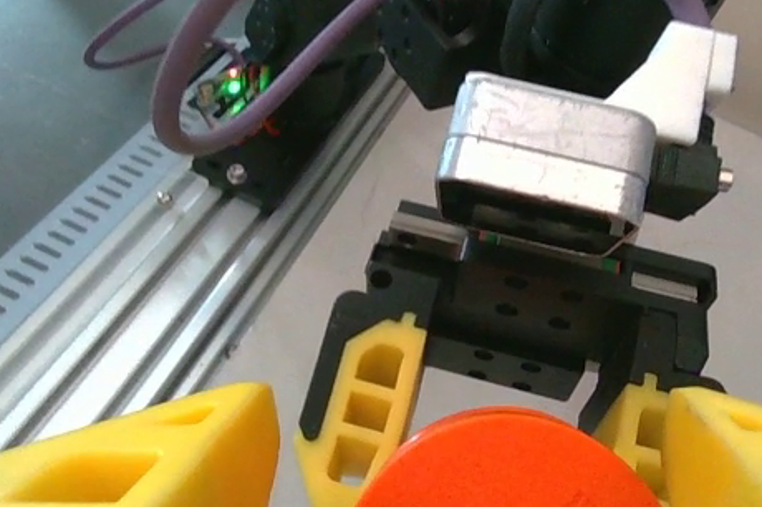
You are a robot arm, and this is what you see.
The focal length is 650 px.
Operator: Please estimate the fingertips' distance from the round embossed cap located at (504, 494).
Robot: 11 mm.
